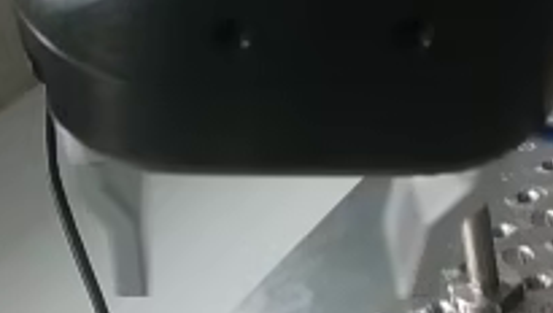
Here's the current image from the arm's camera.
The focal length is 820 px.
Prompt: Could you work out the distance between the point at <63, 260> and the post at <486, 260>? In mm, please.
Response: around 1577 millimetres

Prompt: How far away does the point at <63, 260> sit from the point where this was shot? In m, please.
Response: around 1.709 metres

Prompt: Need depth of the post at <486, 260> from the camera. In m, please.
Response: around 0.229 metres

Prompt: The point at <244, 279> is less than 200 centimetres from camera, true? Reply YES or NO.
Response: YES

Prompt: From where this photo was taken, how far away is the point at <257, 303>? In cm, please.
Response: around 26.2 centimetres

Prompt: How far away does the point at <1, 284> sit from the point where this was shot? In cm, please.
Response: around 168.8 centimetres

